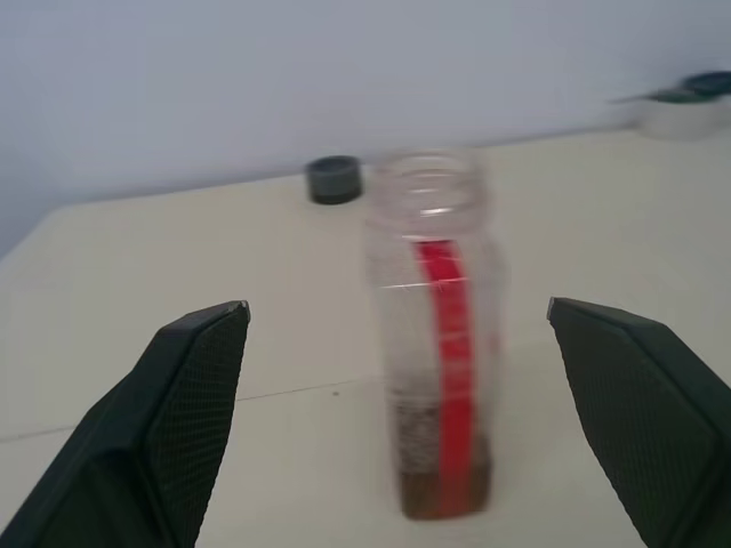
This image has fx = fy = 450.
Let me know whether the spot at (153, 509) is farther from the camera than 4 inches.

no

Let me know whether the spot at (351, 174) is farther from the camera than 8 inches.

yes

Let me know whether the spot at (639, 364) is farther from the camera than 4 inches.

no

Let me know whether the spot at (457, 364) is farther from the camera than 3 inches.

yes

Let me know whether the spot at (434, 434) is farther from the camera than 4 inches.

yes

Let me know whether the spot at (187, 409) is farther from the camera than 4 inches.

no

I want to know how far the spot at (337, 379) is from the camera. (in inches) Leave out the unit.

11.5

